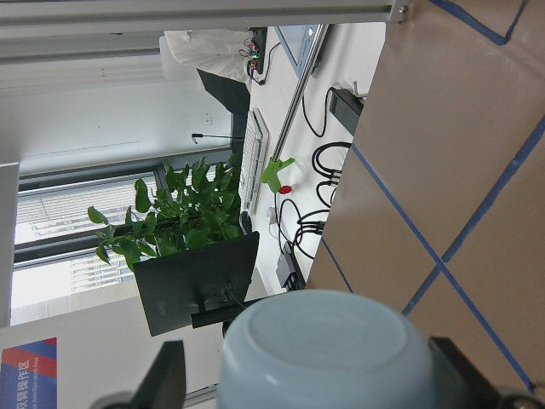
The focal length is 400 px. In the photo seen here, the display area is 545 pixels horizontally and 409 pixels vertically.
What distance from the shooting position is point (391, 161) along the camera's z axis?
547 mm

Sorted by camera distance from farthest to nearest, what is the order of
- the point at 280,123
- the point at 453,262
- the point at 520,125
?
the point at 280,123
the point at 453,262
the point at 520,125

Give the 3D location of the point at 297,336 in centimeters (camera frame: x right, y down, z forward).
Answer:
(0.6, 3.6, 10.9)

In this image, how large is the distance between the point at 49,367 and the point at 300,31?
2365 millimetres

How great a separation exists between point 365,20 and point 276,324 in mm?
419

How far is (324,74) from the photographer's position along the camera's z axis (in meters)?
0.821

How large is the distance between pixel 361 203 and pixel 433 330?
216 millimetres

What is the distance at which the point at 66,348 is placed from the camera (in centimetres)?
235.6

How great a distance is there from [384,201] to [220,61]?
3.723 ft

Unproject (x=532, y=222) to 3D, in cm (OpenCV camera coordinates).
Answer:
(23.9, 1.7, 36.4)

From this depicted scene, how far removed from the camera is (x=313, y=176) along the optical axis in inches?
38.05

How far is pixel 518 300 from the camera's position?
1.292 feet

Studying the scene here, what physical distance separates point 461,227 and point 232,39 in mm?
1233

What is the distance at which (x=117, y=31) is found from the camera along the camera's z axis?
1.189ft

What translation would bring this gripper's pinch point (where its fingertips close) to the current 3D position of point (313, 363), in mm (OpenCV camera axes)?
(-2, -18, -60)

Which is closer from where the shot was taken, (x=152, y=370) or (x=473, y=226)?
(x=152, y=370)

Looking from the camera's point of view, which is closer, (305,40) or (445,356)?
(445,356)

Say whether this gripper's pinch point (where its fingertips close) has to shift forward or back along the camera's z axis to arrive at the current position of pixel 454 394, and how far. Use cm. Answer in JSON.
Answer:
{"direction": "back", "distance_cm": 3.9}

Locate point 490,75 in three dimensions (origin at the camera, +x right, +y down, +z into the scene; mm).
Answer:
(206, -123, 376)

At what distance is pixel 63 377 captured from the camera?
223.9 centimetres

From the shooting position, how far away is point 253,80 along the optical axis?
1.244m

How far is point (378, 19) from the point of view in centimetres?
44.8

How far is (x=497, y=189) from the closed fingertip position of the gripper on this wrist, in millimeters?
323

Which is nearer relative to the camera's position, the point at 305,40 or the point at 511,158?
the point at 511,158

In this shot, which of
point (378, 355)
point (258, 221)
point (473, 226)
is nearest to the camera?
point (378, 355)

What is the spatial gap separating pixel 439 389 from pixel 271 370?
0.215ft

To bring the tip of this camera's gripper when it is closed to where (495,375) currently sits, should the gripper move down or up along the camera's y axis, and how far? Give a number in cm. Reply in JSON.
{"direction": "down", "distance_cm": 13.4}
